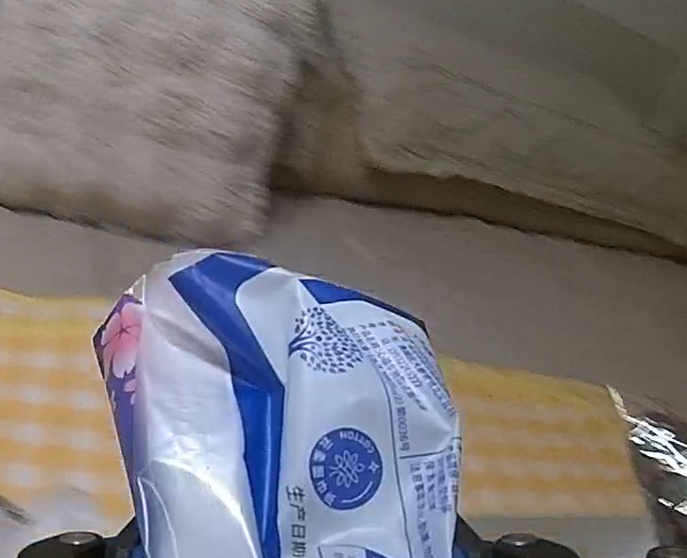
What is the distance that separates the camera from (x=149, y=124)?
69.7cm

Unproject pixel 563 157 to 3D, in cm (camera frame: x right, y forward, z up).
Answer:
(35.6, 109.3, 20.0)

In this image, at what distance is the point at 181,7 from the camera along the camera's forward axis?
70.2 cm

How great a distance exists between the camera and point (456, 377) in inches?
26.51

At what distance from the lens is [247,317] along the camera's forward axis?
0.127 meters

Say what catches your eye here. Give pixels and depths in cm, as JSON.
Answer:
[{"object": "blue-and-white soft pack", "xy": [291, 467], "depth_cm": 11.2}]

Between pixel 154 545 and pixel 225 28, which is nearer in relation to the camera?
pixel 154 545

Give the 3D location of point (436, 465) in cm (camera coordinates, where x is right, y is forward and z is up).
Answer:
(1.6, 11.9, -3.2)

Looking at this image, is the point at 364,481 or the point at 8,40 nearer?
the point at 364,481

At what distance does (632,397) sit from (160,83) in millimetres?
625

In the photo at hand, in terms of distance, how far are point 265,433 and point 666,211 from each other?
1.248 metres

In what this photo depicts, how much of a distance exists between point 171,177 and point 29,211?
0.159m

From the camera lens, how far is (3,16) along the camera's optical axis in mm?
675

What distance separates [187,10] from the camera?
0.704 m

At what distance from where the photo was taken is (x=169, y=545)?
0.106 m

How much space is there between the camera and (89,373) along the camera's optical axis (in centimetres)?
50.9

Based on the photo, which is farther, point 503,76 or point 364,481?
point 503,76

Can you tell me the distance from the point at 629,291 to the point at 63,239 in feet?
2.680
